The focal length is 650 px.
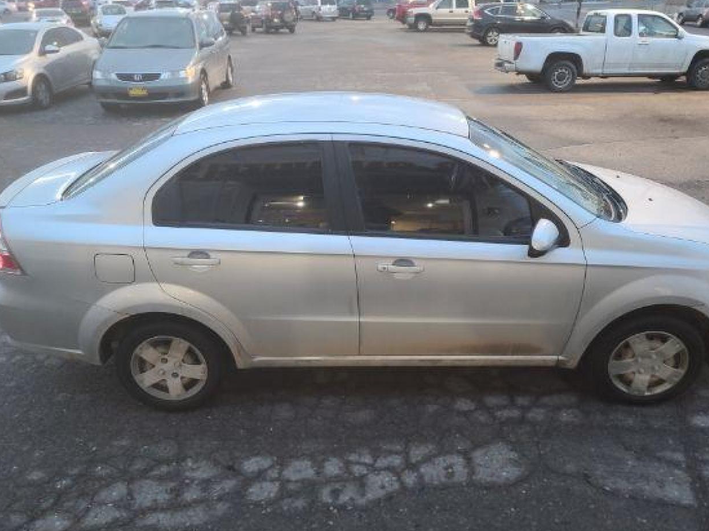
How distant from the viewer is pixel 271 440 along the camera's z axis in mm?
3319

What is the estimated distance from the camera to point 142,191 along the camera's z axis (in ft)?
10.6

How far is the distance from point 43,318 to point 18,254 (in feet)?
1.15

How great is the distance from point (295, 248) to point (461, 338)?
99cm

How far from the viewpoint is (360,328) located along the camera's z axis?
3329mm

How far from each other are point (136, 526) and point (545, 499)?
5.86 ft

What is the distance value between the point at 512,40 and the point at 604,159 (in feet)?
21.8

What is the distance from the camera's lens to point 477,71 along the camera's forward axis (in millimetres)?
18453

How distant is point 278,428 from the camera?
341 cm

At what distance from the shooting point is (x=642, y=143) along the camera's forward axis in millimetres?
9899

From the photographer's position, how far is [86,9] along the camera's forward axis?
4795 cm

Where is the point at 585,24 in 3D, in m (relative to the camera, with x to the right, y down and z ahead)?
(5.45, -5.70, 15.00)

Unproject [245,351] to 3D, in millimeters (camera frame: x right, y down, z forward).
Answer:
(-569, 453, 3409)

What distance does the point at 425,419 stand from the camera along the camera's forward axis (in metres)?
3.46

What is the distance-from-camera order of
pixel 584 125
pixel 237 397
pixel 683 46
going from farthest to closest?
pixel 683 46
pixel 584 125
pixel 237 397

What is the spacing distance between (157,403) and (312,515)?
1170mm

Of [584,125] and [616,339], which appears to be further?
[584,125]

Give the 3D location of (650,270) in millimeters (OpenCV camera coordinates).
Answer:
(1485, 24, 3212)

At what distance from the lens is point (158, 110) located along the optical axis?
12754 mm

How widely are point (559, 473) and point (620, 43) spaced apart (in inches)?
533

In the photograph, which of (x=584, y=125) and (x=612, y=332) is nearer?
(x=612, y=332)

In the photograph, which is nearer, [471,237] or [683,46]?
[471,237]

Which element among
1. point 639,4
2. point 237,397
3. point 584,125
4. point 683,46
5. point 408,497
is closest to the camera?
point 408,497
